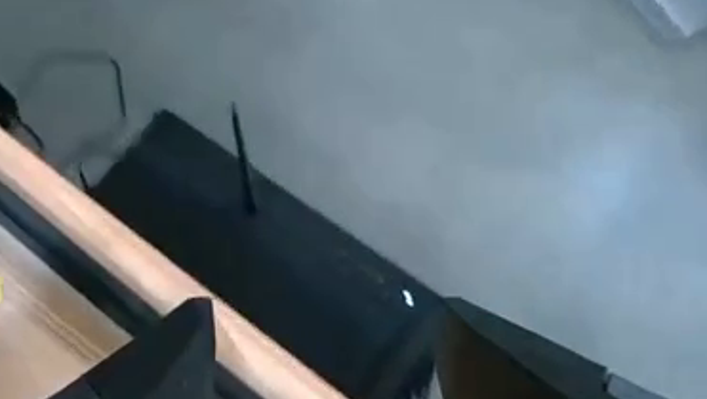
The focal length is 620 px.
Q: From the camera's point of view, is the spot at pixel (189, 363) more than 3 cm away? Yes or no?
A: Yes
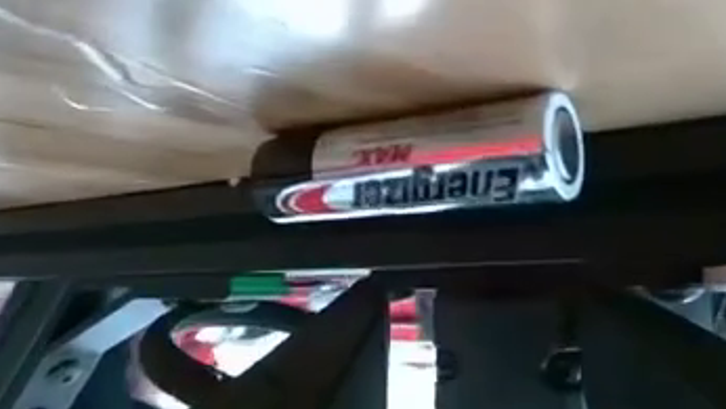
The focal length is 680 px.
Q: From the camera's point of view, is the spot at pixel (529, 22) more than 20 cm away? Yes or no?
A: No
